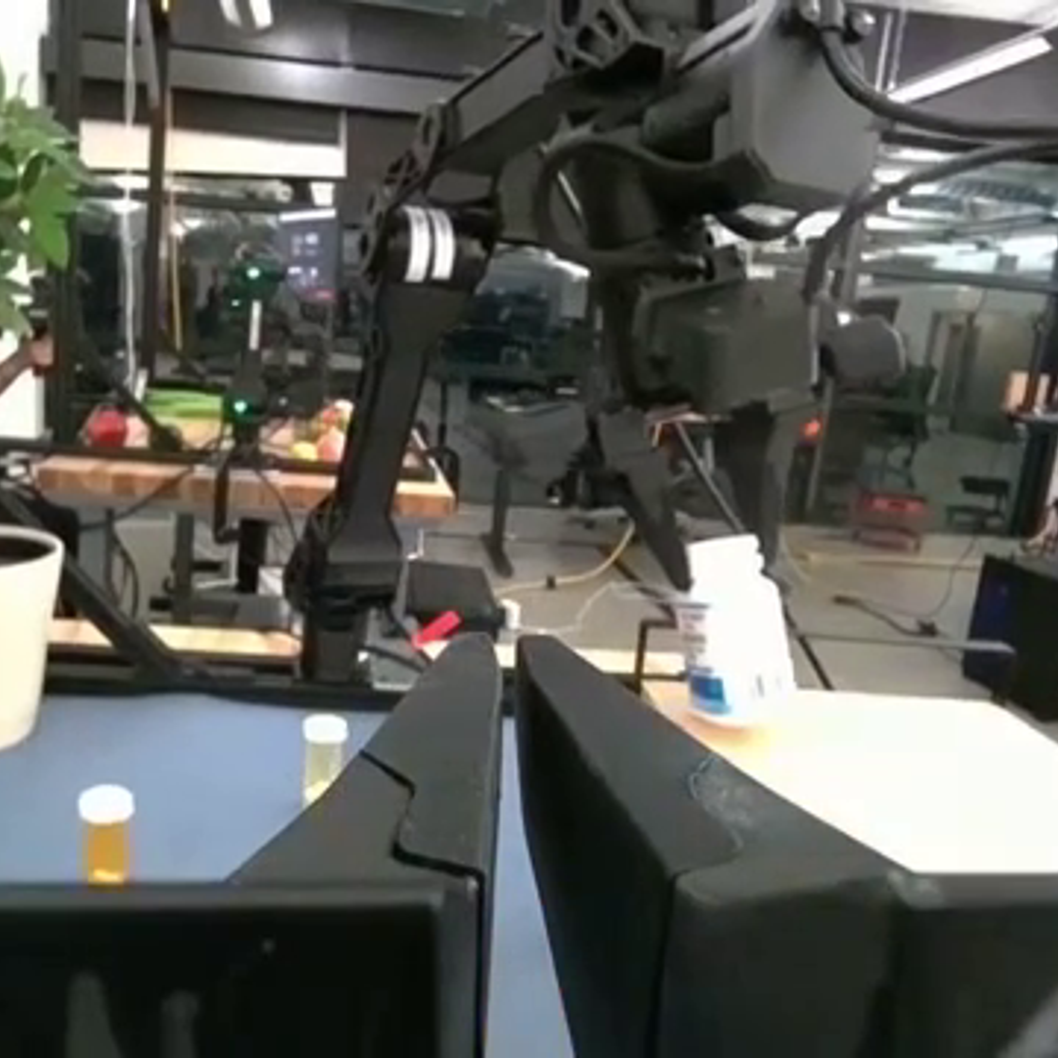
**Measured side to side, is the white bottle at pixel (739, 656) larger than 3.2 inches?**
no

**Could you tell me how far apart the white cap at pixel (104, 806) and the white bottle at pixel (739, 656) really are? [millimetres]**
329 millimetres

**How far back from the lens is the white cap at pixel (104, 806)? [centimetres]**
49.9 centimetres

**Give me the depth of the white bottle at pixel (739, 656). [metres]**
0.428 metres

